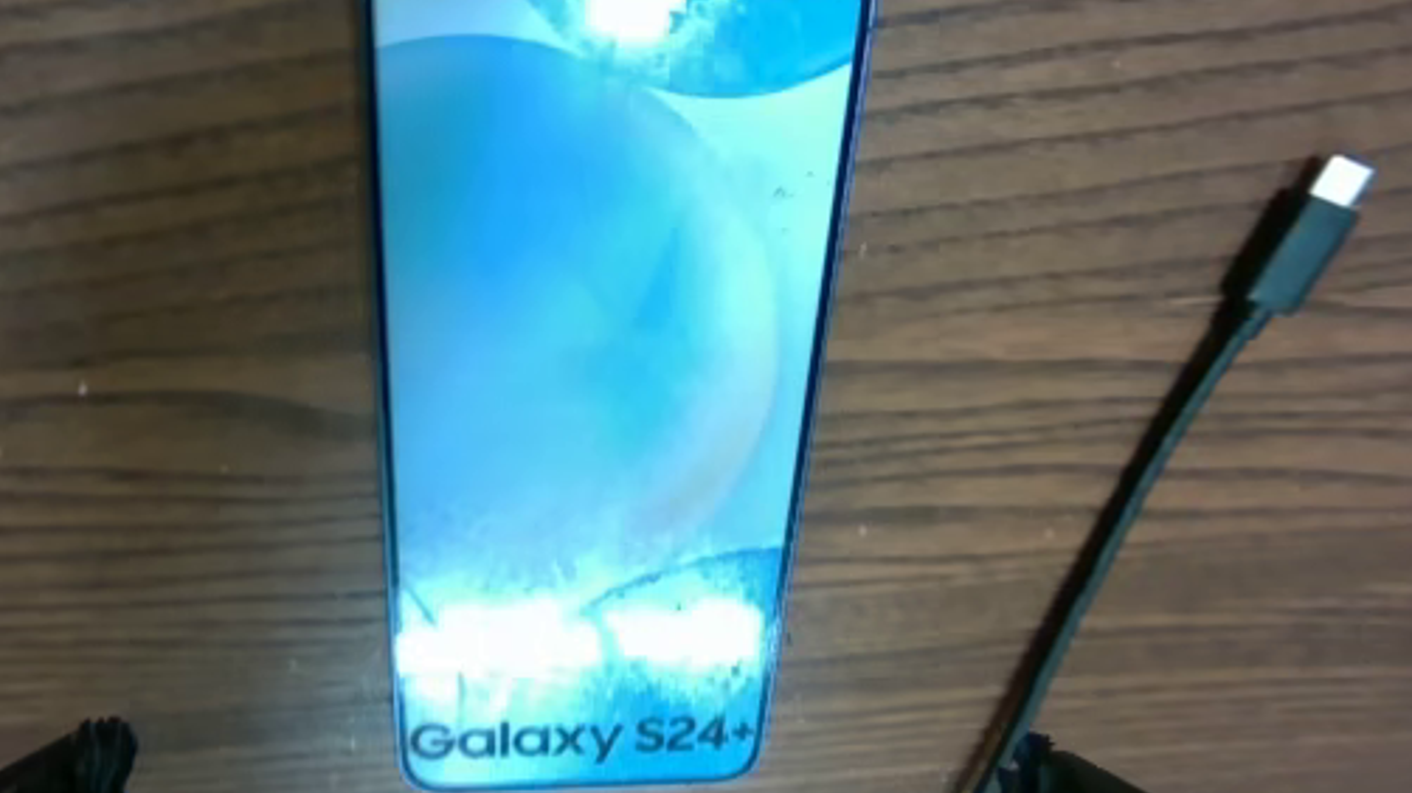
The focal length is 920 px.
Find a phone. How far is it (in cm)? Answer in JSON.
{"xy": [620, 94], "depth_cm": 13.7}
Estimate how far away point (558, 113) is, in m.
0.14
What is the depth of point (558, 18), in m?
0.13
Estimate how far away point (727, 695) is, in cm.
18.4
